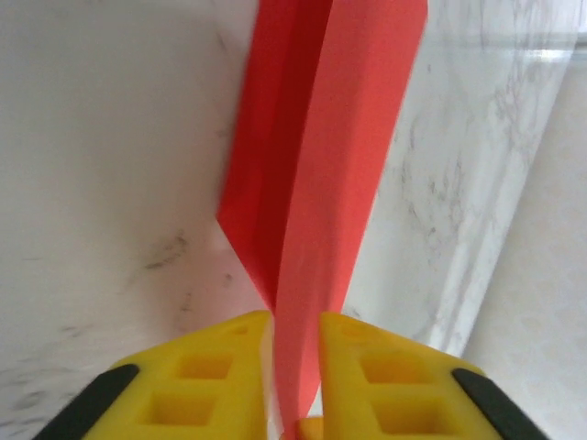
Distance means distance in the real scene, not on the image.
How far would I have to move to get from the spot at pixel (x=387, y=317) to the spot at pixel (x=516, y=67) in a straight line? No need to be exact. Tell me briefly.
It comes to 270 millimetres.
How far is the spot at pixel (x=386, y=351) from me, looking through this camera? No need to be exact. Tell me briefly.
69 millimetres or so.
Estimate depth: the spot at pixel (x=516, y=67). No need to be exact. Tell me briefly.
Approximately 335 millimetres.
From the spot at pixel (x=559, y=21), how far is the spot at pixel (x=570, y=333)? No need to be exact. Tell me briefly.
The distance is about 459 millimetres.
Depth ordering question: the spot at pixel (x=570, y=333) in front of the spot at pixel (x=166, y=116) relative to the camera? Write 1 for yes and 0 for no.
0
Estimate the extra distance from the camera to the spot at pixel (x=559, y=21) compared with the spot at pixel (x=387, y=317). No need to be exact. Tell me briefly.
It's 172 millimetres deeper.
